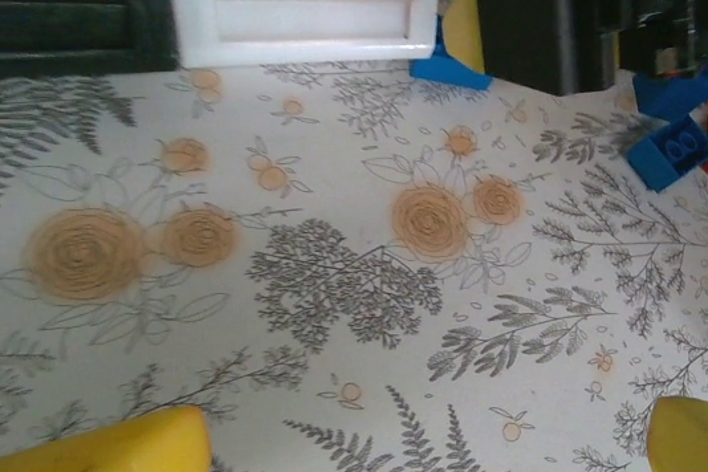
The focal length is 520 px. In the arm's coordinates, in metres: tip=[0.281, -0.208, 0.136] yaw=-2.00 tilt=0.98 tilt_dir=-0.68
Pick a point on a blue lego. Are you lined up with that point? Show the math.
Blue lego: pixel (680, 146)
Going straight down, the gripper lands at: (318, 471)
Gap right in the picture: about 0.199 m
Gap up in the picture: about 0.180 m
Picture right, in the arm's axes = (cos(yaw), sin(yaw)) = (cos(-2.00), sin(-2.00)) = (-0.416, -0.909)
Picture up, in the arm's axes = (-sin(yaw), cos(yaw)) = (0.909, -0.416)
Move = gap right * picture right + gap up * picture up = 0.199 * (-0.416, -0.909) + 0.180 * (0.909, -0.416) = (0.081, -0.256) m
Goal = tip + move = (0.281, -0.208) + (0.081, -0.256) = (0.362, -0.464) m
Distance to move = sqrt(0.081^2 + (-0.256)^2) = 0.269 m
Lined up (within 0.02 m)? 0.269 >= 0.02, so no
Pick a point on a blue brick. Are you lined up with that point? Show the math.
Blue brick: pixel (668, 100)
Going straight down, the gripper lands at: (318, 471)
Gap right in the picture: about 0.205 m
Gap up in the picture: about 0.222 m
Picture right, in the arm's axes = (cos(yaw), sin(yaw)) = (cos(-2.00), sin(-2.00)) = (-0.416, -0.909)
Picture up, in the arm's axes = (-sin(yaw), cos(yaw)) = (0.909, -0.416)
Move = gap right * picture right + gap up * picture up = 0.205 * (-0.416, -0.909) + 0.222 * (0.909, -0.416) = (0.117, -0.279) m
Goal = tip + move = (0.281, -0.208) + (0.117, -0.279) = (0.398, -0.487) m
Distance to move = sqrt(0.117^2 + (-0.279)^2) = 0.303 m
Lined up (within 0.02 m)? 0.303 >= 0.02, so no
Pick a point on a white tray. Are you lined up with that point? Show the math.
White tray: pixel (370, 12)
Going straight down, the gripper lands at: (318, 471)
Gap right in the picture: about 0.000 m
Gap up in the picture: about 0.195 m
Picture right, in the arm's axes = (cos(yaw), sin(yaw)) = (cos(-2.00), sin(-2.00)) = (-0.416, -0.909)
Picture up, in the arm's axes = (-sin(yaw), cos(yaw)) = (0.909, -0.416)
Move = gap right * picture right + gap up * picture up = 0.000 * (-0.416, -0.909) + 0.195 * (0.909, -0.416) = (0.177, -0.081) m
Goal = tip + move = (0.281, -0.208) + (0.177, -0.081) = (0.458, -0.289) m
Distance to move = sqrt(0.177^2 + (-0.081)^2) = 0.195 m
Lined up (within 0.02 m)? 0.195 >= 0.02, so no
